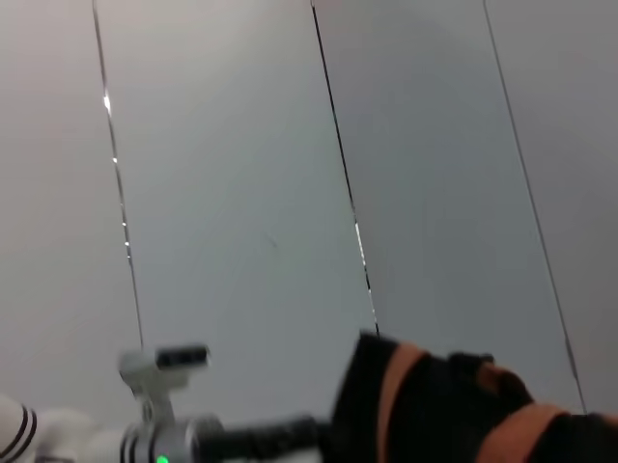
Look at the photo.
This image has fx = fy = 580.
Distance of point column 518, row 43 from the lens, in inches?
29.4 inches

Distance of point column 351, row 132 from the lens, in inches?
43.1 inches

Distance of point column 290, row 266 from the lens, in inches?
40.7 inches

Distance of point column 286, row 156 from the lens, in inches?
42.6 inches

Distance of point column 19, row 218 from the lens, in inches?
33.2 inches

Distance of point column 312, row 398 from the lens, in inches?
39.2 inches

